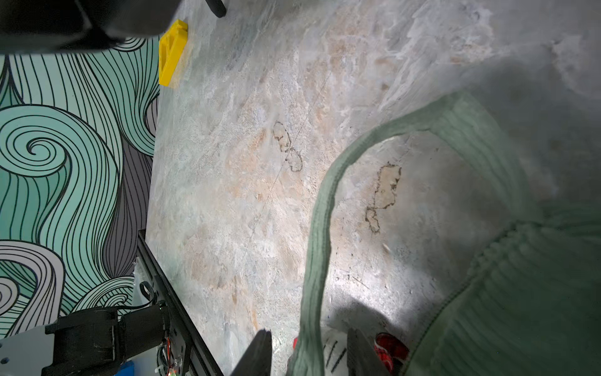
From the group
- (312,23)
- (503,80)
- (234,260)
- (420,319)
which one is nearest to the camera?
(503,80)

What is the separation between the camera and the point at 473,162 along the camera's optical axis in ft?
0.36

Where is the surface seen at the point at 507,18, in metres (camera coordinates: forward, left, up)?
(0.102, -0.098, 0.076)

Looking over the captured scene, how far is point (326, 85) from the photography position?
176 mm

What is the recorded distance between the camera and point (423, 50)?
0.13 metres

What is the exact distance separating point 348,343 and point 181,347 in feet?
1.14

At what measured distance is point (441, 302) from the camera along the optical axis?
0.12 metres

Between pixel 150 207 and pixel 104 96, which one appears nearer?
pixel 104 96

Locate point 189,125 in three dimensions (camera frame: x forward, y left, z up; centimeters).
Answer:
(38.5, 21.2, 10.3)

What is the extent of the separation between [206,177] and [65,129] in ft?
1.27

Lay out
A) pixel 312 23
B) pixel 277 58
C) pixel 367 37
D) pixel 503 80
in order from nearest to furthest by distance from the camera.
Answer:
pixel 503 80 → pixel 367 37 → pixel 312 23 → pixel 277 58

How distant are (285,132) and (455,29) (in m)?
0.14

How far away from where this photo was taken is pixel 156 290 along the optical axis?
425mm

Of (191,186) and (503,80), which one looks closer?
(503,80)

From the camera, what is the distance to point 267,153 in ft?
0.76

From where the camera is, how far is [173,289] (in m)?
0.42

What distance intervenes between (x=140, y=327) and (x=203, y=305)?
101 mm

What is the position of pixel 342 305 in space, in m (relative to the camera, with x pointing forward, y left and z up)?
(0.163, -0.028, -0.086)

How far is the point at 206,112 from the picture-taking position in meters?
0.33

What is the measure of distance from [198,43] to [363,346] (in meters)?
0.44

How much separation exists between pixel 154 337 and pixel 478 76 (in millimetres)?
486

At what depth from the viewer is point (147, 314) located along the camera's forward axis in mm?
340

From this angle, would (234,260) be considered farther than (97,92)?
No
